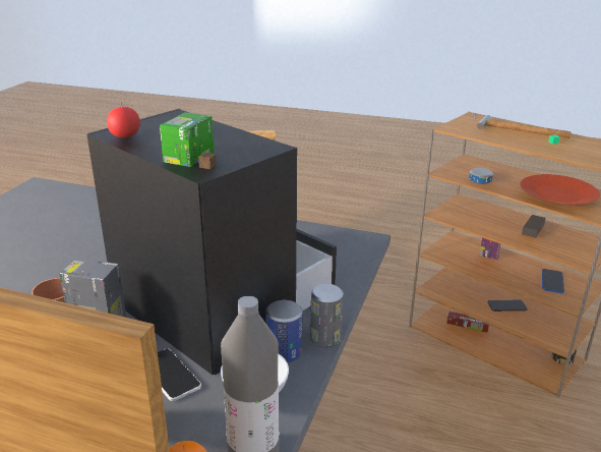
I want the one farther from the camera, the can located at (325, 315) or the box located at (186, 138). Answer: It's the can.
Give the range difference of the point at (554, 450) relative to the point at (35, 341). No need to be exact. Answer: It's 6ft deeper.
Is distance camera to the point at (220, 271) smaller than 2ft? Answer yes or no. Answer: No
